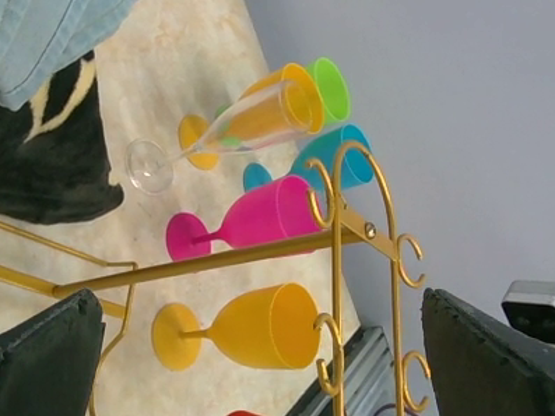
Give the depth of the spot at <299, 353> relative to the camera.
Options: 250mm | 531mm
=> 531mm
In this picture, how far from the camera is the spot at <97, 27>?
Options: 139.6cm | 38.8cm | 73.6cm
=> 38.8cm
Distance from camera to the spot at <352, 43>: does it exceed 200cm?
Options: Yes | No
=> No
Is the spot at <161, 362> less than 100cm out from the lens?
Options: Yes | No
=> Yes
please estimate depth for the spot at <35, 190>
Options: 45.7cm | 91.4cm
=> 45.7cm
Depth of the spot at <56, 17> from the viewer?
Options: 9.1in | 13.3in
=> 13.3in
